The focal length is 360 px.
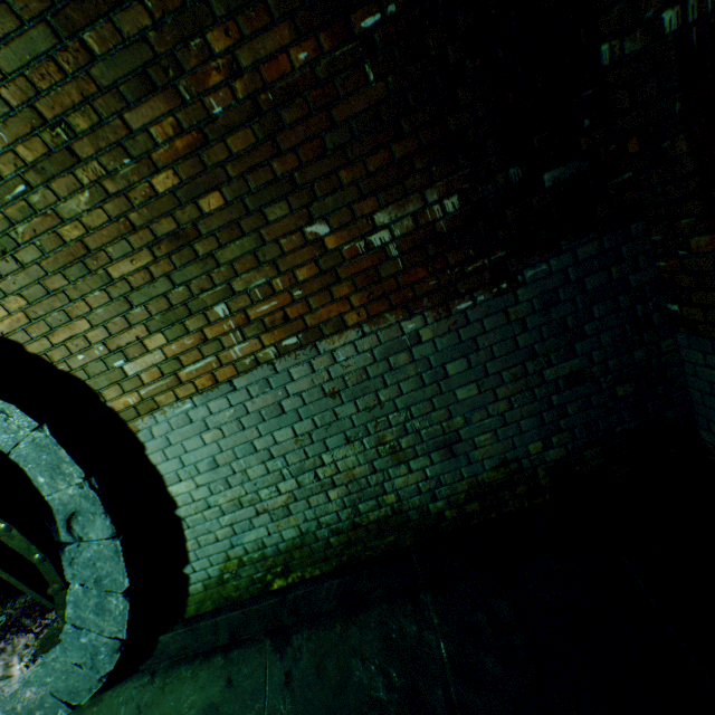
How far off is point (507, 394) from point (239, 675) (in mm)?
2765

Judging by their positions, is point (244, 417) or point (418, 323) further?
point (244, 417)

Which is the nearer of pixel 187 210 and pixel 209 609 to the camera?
pixel 187 210

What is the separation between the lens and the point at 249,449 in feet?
8.25

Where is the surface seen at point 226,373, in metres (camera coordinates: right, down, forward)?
(-0.87, 0.11, 2.37)

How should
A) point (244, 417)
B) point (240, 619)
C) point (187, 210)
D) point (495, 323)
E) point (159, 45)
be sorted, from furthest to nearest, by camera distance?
point (240, 619), point (244, 417), point (495, 323), point (187, 210), point (159, 45)

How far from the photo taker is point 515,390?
232cm

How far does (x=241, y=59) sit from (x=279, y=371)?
1.63 m

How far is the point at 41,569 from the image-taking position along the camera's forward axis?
2420 mm

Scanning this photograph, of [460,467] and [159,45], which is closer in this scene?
[159,45]

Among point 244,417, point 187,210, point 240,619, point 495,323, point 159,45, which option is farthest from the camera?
point 240,619

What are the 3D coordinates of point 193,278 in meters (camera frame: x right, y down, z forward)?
(-1.00, -0.48, 2.18)

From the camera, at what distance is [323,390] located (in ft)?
7.79

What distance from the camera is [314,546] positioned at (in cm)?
269

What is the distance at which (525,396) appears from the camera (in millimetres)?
2324

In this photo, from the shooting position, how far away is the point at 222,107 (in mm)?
1771

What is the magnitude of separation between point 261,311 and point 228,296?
22 cm

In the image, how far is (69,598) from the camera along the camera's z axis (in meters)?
2.54

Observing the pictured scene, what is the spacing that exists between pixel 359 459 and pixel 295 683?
1.56 meters

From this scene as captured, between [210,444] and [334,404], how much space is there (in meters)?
0.93

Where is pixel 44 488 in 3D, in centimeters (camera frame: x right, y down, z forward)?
(-205, 86, 234)

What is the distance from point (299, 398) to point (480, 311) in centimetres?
129

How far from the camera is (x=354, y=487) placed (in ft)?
8.36
